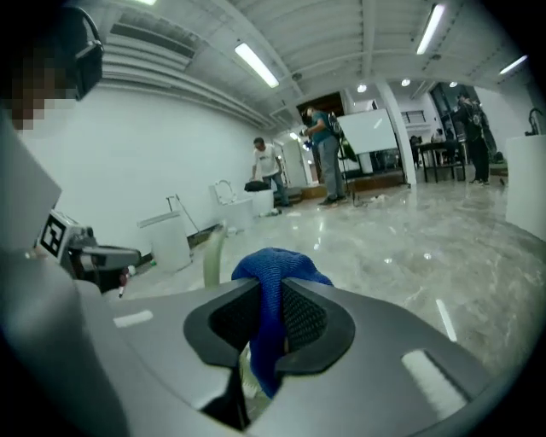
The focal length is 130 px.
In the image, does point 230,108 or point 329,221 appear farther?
point 230,108

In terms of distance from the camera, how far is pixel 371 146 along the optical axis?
1.642m

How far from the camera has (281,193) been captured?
2475 mm

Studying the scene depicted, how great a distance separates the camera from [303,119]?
2935mm

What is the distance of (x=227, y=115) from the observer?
2321 millimetres

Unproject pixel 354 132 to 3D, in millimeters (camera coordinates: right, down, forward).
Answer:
(1344, -1379, 1710)

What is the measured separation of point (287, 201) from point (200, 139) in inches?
76.08

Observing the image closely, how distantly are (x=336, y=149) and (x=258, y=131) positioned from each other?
8.625 ft

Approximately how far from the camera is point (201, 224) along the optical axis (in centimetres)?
181.9

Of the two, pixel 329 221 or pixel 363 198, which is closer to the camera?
pixel 329 221

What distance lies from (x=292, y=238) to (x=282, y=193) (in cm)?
158.0

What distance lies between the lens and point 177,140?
1510 millimetres

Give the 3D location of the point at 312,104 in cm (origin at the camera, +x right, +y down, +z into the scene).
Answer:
(97.2, -272.3, 250.6)

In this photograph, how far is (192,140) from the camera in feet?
5.612

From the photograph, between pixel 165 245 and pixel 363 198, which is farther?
pixel 363 198

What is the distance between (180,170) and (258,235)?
4.857ft

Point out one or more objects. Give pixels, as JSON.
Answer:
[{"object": "blue cloth", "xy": [275, 265]}]

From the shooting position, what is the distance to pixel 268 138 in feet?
11.898
